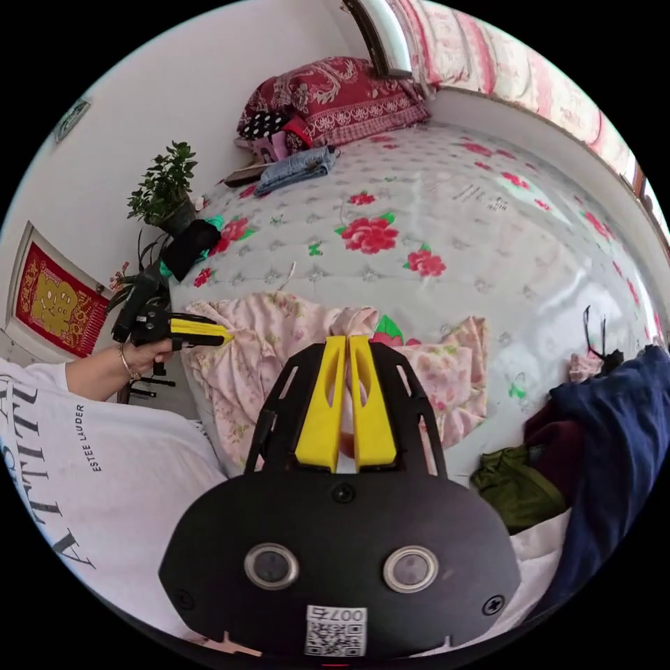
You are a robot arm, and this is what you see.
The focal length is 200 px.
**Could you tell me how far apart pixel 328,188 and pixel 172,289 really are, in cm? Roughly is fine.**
72 cm

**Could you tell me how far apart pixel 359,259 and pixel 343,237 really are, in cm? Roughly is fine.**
9 cm

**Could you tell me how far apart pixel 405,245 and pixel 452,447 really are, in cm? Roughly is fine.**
42 cm

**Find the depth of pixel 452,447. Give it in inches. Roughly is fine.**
10 in

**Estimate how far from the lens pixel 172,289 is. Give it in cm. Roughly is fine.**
61 cm

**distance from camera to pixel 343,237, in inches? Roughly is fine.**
18 in

